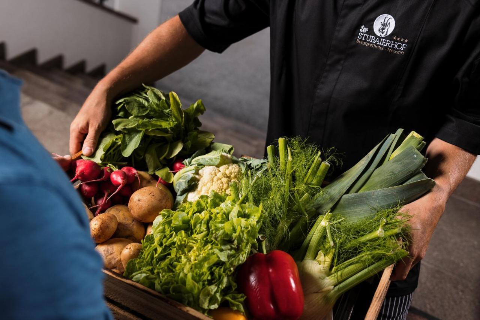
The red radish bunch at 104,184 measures 12.2 cm across.
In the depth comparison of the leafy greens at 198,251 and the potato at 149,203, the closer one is the leafy greens.
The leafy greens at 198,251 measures 21.0 cm across.
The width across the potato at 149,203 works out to 6.0 cm.
